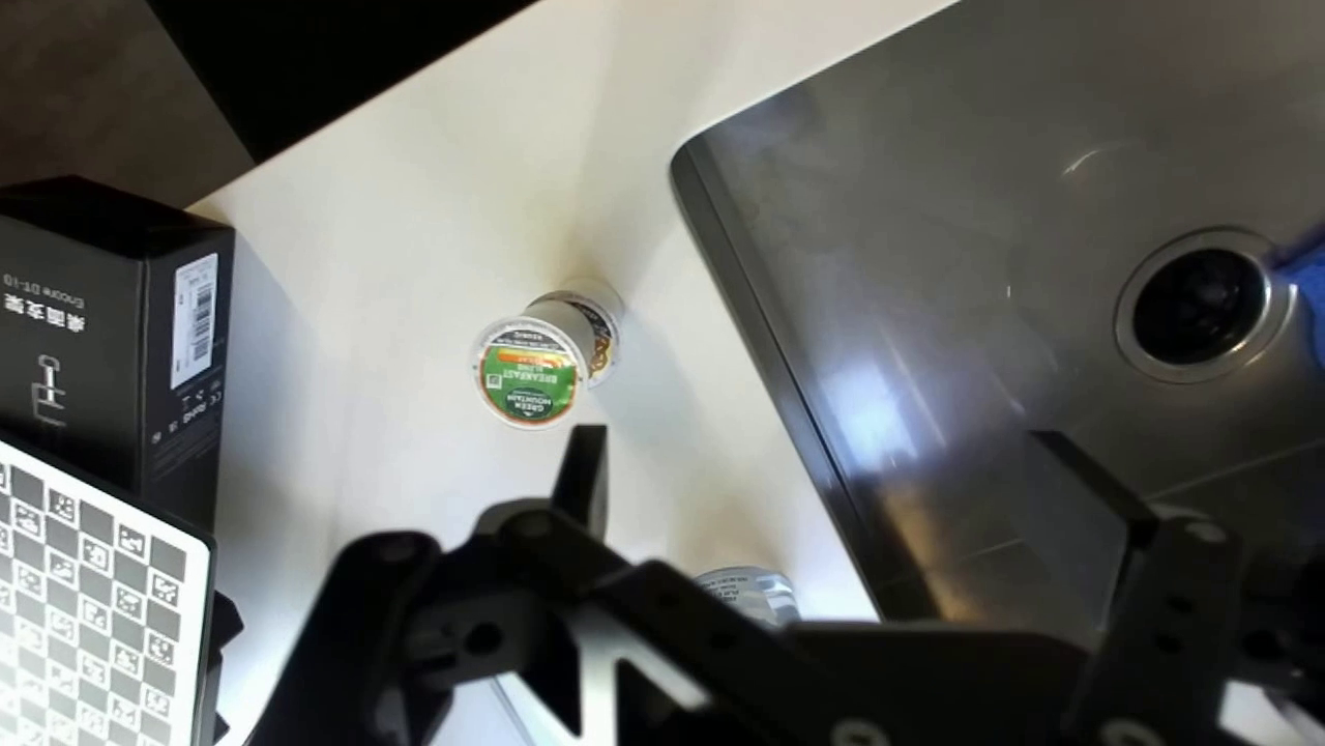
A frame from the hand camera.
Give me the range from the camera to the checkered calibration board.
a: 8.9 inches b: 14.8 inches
b

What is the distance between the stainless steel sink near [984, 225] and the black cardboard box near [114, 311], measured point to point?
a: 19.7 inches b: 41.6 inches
a

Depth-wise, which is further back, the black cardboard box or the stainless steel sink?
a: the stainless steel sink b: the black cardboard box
a

